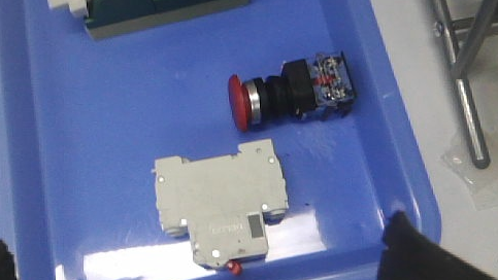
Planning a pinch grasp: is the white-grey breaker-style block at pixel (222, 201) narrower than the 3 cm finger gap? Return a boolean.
false
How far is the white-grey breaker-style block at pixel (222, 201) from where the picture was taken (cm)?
Roughly 29.7 cm from the viewpoint.
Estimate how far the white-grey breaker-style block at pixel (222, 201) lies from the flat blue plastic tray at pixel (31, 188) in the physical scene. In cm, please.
13.1 cm or so.
